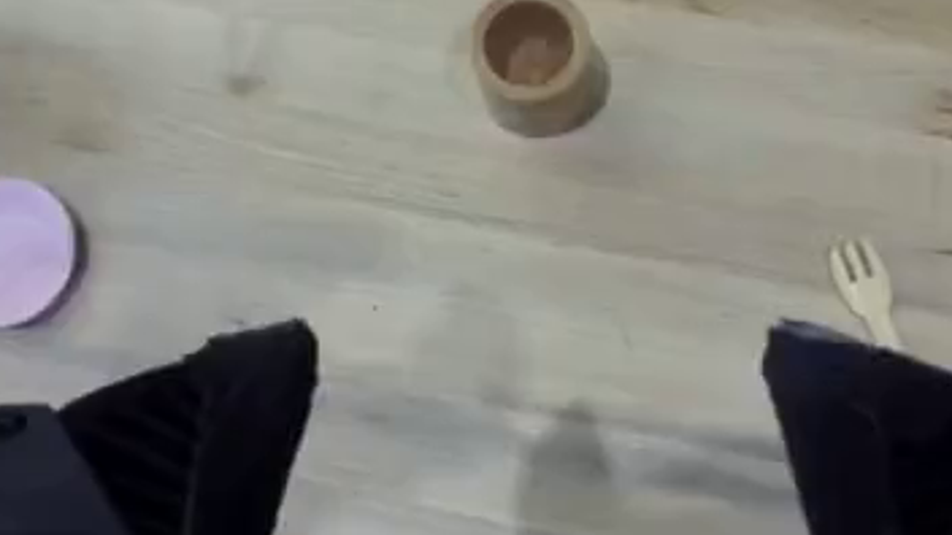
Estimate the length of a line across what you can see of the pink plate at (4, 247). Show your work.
True size: about 7.8 cm
Edges: (2, 179), (2, 325)
Size in the image = 325 - 179 = 146 px
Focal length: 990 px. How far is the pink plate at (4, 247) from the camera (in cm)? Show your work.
Distance = focal length * true size / size in the image = 990 * 7.8 / 146 = 52.9 cm
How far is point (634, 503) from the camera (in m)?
0.494
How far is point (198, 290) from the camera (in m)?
0.525
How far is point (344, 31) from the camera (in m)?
0.541
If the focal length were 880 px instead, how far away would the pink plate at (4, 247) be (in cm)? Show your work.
Distance = focal length * true size / size in the image = 880 * 7.8 / 146 = 47.0 cm
